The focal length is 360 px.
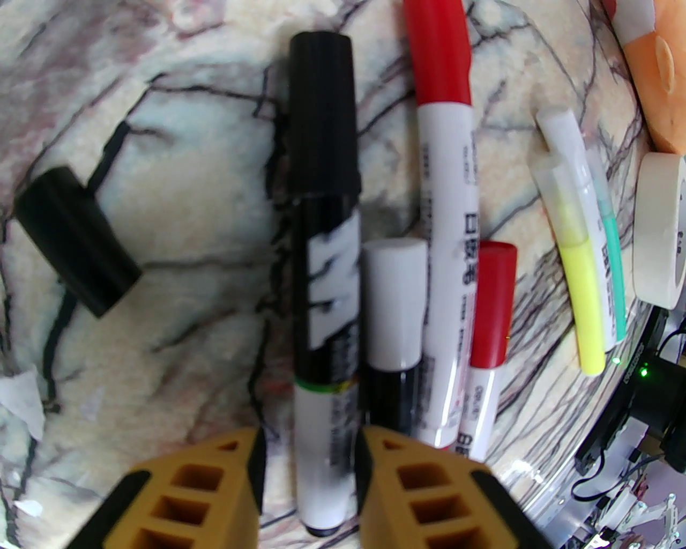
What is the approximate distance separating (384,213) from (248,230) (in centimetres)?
3.5

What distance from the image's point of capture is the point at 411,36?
0.253 ft

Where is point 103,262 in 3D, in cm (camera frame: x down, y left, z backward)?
(0.0, 4.2, -6.3)

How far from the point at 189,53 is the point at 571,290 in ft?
0.54

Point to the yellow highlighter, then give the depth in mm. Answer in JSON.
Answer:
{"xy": [581, 289], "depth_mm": 120}

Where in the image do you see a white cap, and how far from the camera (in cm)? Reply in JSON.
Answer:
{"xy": [394, 300], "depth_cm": 8.2}

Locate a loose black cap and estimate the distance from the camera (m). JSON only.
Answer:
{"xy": [77, 241], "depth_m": 0.059}

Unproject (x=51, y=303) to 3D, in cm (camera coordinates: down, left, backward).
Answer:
(1.0, 6.3, -6.8)

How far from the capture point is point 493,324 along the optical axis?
0.09m

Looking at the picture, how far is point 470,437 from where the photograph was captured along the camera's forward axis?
104 millimetres

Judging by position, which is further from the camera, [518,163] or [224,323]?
[518,163]

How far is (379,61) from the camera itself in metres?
0.08

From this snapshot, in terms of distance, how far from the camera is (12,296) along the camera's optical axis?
6.4 cm

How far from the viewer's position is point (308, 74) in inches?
2.68

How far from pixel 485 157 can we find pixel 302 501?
0.12 metres

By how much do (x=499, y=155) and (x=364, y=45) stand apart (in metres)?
0.06

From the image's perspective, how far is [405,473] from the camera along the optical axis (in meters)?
0.07

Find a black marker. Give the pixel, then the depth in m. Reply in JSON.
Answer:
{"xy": [327, 279], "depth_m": 0.074}

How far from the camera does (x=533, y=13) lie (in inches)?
3.91
